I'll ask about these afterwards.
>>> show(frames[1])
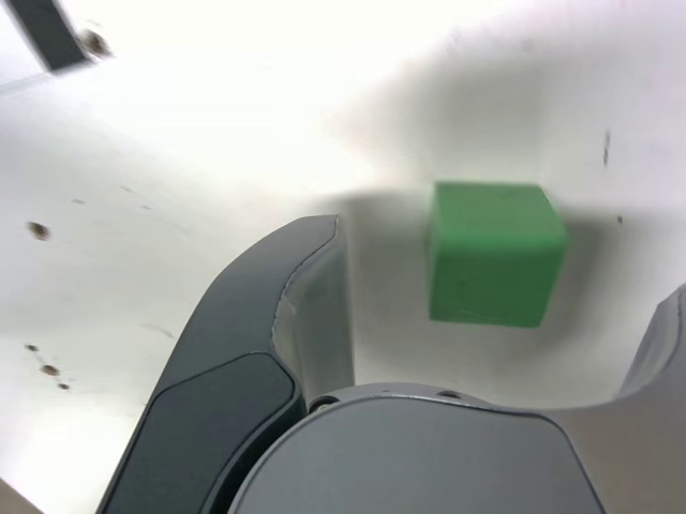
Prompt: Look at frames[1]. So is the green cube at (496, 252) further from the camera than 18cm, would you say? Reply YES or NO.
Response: NO.

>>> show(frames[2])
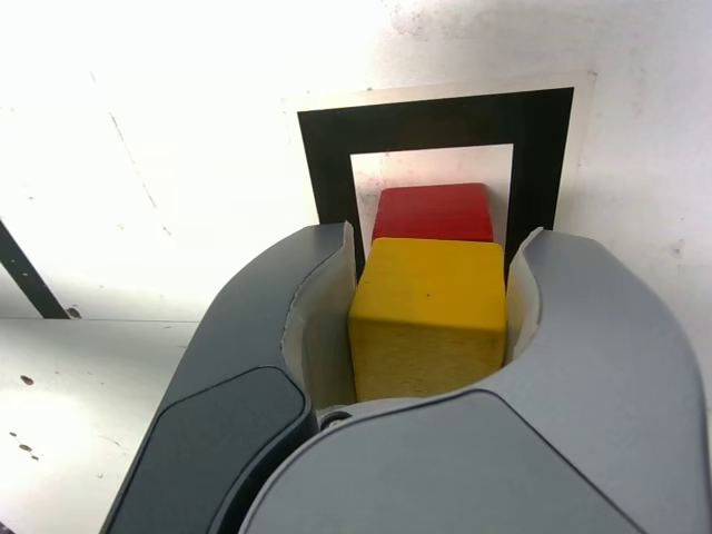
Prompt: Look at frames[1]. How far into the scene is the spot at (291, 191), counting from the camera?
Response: Approximately 17.7cm.

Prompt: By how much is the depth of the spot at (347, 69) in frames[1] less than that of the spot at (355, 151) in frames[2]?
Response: 2.3cm.

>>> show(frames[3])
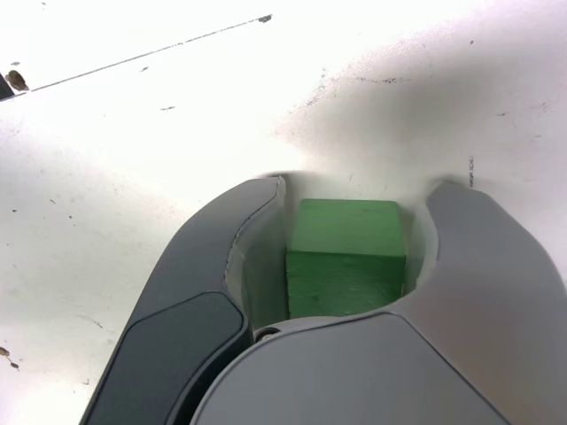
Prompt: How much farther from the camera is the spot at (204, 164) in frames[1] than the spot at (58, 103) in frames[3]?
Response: 2.7cm.

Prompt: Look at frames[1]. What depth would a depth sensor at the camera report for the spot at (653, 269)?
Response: Approximately 17.5cm.

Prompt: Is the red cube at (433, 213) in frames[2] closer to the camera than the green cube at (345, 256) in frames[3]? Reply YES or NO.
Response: NO.

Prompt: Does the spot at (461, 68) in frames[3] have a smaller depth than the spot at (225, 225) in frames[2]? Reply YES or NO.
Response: YES.

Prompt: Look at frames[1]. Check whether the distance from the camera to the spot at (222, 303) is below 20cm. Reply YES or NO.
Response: YES.

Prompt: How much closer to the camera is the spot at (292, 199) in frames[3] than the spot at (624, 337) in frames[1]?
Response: 4.5cm.

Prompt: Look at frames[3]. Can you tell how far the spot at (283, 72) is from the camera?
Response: Approximately 12.7cm.

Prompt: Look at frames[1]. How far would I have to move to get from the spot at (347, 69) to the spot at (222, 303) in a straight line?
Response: Approximately 10.1cm.

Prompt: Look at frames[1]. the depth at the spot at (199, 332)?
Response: Approximately 8.1cm.

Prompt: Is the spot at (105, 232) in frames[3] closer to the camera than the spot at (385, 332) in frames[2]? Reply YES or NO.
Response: NO.

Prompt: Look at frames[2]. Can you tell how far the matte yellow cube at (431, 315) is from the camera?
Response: Approximately 11.0cm.

